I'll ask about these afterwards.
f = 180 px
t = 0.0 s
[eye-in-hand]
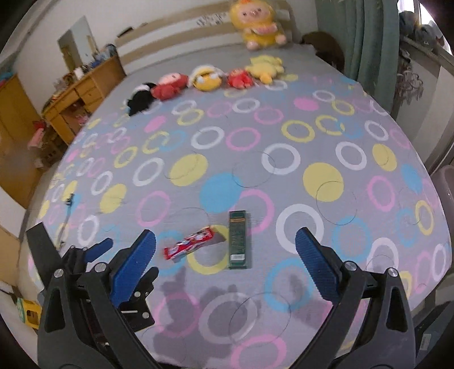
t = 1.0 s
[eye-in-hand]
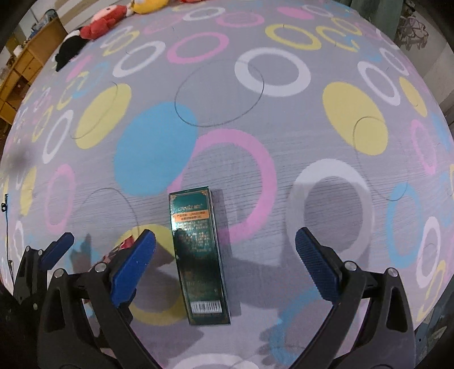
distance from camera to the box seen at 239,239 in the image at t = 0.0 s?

Seen from the camera, the box seen at 239,239 in the image at t = 0.0 s lies at a depth of 32.3 cm.

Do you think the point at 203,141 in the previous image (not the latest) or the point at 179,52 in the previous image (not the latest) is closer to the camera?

Between the point at 203,141 in the previous image (not the latest) and the point at 179,52 in the previous image (not the latest), the one closer to the camera is the point at 203,141 in the previous image (not the latest).

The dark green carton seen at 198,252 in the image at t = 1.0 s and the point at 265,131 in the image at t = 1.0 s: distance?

Taking depth into account, the dark green carton seen at 198,252 in the image at t = 1.0 s and the point at 265,131 in the image at t = 1.0 s are 12.5 cm apart.

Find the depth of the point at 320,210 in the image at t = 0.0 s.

The point at 320,210 in the image at t = 0.0 s is at a depth of 33.9 cm.

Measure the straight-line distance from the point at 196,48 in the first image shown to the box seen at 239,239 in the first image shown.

Measured in 3D, the distance from the point at 196,48 in the first image shown to the box seen at 239,239 in the first image shown is 174.6 cm.

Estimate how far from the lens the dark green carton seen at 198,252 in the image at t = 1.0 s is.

Looking through the camera, the dark green carton seen at 198,252 in the image at t = 1.0 s is about 12.5 cm away.

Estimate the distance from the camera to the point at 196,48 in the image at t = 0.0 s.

The z-distance from the camera to the point at 196,48 in the image at t = 0.0 s is 131.4 cm.

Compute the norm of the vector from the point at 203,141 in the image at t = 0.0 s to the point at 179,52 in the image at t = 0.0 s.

Straight-line distance, the point at 203,141 in the image at t = 0.0 s to the point at 179,52 in the image at t = 0.0 s: 146.0 cm.

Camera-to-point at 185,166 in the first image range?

The range from the camera to the point at 185,166 in the first image is 47.8 cm.

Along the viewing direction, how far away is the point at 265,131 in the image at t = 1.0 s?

The z-distance from the camera to the point at 265,131 in the image at t = 1.0 s is 16.4 cm.

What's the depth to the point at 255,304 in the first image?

The distance from the camera to the point at 255,304 in the first image comes out to 25.7 cm.

